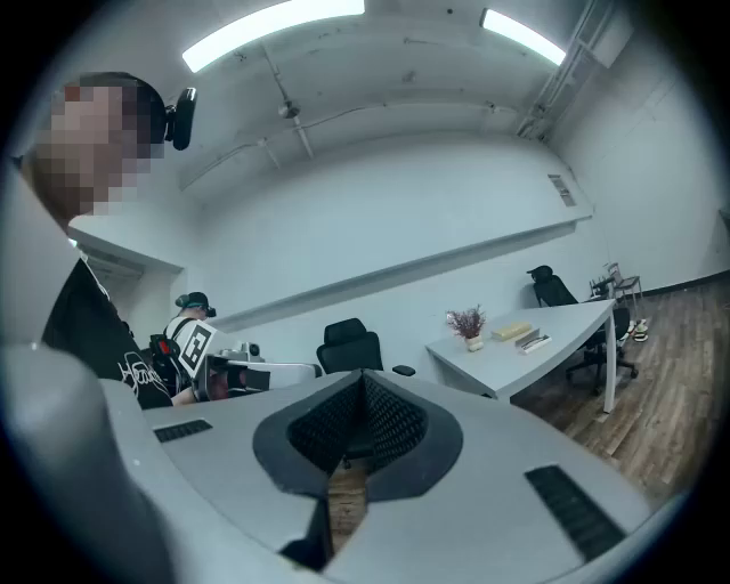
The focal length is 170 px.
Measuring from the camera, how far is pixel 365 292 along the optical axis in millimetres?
1543

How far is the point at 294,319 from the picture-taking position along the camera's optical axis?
5.040 ft

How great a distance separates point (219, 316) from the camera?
1.444 metres

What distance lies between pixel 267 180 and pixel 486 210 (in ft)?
7.995

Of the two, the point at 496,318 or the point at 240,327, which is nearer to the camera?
the point at 496,318

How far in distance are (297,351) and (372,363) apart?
0.705 m

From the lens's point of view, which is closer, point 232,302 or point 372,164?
point 232,302

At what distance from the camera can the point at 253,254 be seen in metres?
1.524

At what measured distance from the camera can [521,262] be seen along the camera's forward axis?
4.885ft

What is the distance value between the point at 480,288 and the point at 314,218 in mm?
1736

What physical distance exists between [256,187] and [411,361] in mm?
2504

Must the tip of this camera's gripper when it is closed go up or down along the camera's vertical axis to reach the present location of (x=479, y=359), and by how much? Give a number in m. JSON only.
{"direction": "down", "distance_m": 0.317}

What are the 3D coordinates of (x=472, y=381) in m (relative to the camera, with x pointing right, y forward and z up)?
(0.464, 0.612, -0.400)

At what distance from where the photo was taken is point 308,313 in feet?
5.055

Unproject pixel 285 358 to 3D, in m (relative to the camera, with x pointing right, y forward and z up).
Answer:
(-0.739, 1.475, -0.667)

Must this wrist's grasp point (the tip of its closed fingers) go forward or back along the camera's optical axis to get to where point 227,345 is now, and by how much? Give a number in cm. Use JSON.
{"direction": "forward", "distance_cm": 7.5}

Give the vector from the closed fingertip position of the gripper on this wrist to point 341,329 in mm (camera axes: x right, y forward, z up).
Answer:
(-180, 1289, -288)

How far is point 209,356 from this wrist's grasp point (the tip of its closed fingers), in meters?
0.176

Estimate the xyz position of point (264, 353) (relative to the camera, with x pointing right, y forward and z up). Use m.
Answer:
(-0.981, 1.493, -0.639)

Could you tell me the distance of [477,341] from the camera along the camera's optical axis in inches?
34.77

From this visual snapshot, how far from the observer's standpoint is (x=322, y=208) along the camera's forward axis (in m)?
1.558

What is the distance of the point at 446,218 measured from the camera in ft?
4.817

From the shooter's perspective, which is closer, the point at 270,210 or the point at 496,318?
the point at 496,318

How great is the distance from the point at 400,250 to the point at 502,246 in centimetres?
117.6

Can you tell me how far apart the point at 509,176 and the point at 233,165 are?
129.28 inches
